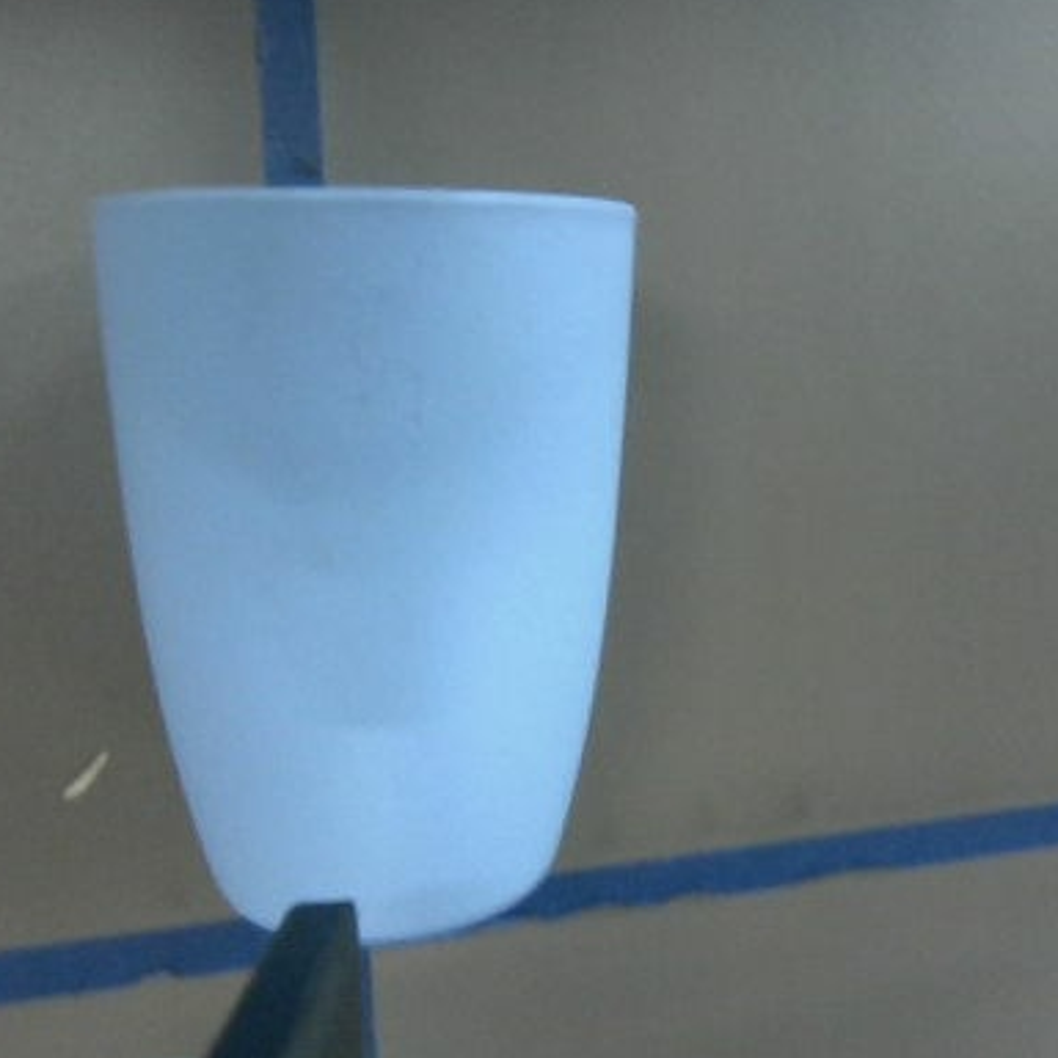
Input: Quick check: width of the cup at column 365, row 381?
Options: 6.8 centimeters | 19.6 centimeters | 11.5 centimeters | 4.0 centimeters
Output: 6.8 centimeters
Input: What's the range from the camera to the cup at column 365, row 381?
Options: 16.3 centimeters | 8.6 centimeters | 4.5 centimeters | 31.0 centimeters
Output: 16.3 centimeters
